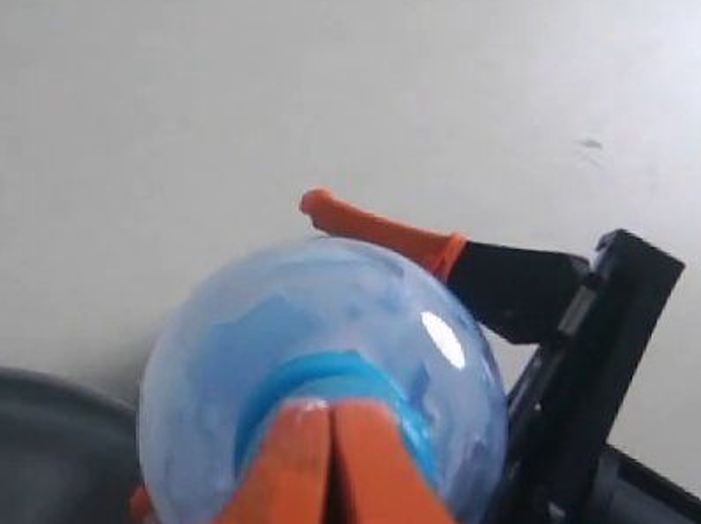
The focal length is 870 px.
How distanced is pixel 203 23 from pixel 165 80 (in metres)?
0.032

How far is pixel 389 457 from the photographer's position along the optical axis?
0.333 feet

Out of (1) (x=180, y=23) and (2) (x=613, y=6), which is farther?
(2) (x=613, y=6)

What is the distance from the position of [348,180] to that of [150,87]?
0.092 metres

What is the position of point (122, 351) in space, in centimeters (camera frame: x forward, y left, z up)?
(33.1, 8.7, -3.4)

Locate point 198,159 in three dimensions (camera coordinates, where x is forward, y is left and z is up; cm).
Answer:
(35.6, 6.3, 4.2)

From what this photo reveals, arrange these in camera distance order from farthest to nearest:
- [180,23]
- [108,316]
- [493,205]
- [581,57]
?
1. [581,57]
2. [493,205]
3. [180,23]
4. [108,316]

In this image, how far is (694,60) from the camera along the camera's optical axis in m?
0.461

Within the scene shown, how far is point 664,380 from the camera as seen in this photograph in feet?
1.373

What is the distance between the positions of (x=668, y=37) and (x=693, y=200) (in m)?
0.087

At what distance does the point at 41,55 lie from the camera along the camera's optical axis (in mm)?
340

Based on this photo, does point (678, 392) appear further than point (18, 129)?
Yes

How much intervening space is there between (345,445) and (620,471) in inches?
4.66

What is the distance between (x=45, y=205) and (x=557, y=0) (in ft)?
0.877

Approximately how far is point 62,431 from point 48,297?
0.164 feet

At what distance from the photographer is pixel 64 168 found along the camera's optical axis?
1.101ft

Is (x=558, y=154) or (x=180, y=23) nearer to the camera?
(x=180, y=23)

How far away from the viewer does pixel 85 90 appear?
344mm

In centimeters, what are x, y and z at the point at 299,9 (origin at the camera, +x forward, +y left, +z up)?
(38.4, 2.3, 11.2)

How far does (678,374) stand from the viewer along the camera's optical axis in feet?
1.386

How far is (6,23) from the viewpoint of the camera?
33.7 cm

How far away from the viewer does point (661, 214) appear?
436mm

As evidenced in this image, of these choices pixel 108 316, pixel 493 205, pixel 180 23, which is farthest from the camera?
pixel 493 205
